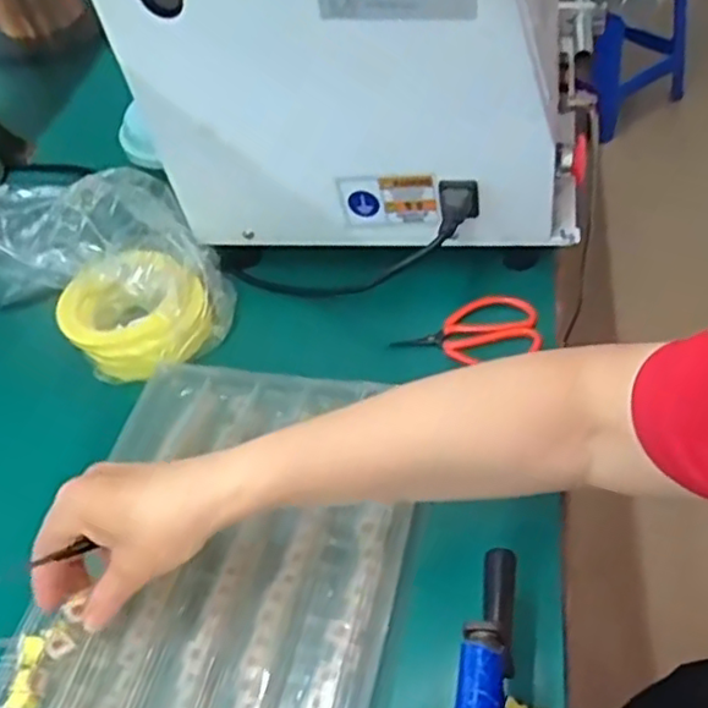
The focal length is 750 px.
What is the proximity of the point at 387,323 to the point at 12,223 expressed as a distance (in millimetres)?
310

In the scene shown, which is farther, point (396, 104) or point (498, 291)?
point (498, 291)

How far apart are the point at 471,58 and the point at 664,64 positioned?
4.592 feet

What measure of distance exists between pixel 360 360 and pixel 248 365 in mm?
99

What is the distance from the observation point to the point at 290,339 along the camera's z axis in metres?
0.671

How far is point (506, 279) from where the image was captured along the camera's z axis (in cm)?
61.8

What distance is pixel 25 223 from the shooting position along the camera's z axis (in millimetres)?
631

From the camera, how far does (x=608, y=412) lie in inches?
14.61

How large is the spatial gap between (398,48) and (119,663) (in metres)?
0.423

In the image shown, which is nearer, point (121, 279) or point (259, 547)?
point (259, 547)

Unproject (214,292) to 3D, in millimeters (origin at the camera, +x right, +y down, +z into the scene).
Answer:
(-112, -49, 628)

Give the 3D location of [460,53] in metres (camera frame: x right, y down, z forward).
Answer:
(0.071, -0.198, 0.497)

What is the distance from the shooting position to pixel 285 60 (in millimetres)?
521

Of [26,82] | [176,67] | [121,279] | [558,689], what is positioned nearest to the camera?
[558,689]

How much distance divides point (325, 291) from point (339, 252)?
35 millimetres

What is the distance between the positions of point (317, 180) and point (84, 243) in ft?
0.633

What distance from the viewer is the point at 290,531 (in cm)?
49.3

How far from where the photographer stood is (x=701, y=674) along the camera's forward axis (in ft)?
1.966

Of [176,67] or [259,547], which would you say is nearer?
[259,547]

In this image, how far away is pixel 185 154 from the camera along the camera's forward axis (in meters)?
0.591

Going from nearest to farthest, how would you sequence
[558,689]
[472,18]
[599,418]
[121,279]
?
[599,418]
[558,689]
[472,18]
[121,279]

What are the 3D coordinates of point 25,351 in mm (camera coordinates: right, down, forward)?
(-290, -1, 699)

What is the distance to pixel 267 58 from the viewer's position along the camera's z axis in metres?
0.521
